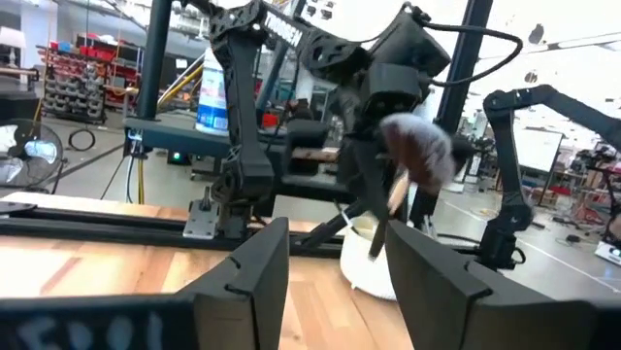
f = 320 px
> Between the spot at pixel x=20, y=253 and the spot at pixel x=432, y=251, what's the distance (m)? Just the number.
0.545
> Say how far the spot at pixel x=324, y=67 is from the spot at pixel x=365, y=223. Use m. Just the number.
0.264
> Please determine whether the spot at pixel x=103, y=178 is closer to the camera than the spot at pixel x=324, y=67. (yes/no)
No
> Work out how far the spot at pixel x=432, y=251 is from the camera's viewpoint. Use m. Just the number.
0.080
> Tell which is farther away: the spot at pixel x=406, y=288 or the spot at pixel x=582, y=59.
spot at pixel x=582, y=59
